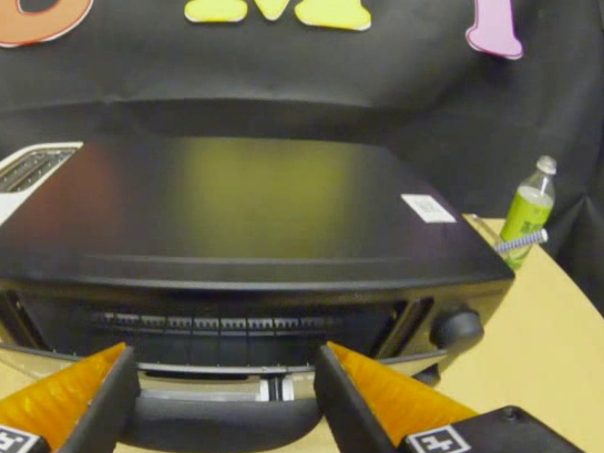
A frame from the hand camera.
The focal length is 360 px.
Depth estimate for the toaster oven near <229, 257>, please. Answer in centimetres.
17.2 centimetres
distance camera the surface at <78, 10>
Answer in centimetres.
42.4 centimetres
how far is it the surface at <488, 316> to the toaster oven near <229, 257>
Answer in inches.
6.5 inches
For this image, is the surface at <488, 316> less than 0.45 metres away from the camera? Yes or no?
yes
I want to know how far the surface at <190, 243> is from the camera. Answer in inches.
7.0 inches
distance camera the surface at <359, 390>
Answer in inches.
4.4 inches
